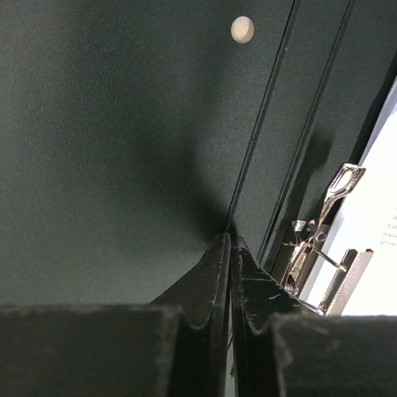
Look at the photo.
1. How much more distant than the surface at (106, 23) is the metal clip at (351, 283)?
approximately 0.040 metres
2. How far is the surface at (52, 147) from where the picture was taken?
approximately 0.117 metres
3. Along the viewing direction, how far away is the surface at (349, 123)?
approximately 0.131 metres
4. Could you estimate how far the surface at (170, 111) is from the camera?
approximately 0.117 metres
5. Compute the norm of the vector from the surface at (349, 123) to the metal clip at (351, 283).
approximately 0.065 metres
6. Checking: how far is the surface at (43, 160) from my camera right now?
approximately 0.118 metres
7. Guess how far the surface at (313, 168) is from the lens.
approximately 0.136 metres
8. Range to the surface at (71, 252)?
approximately 0.136 metres
